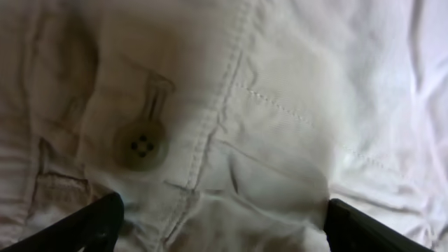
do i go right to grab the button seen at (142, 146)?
No.
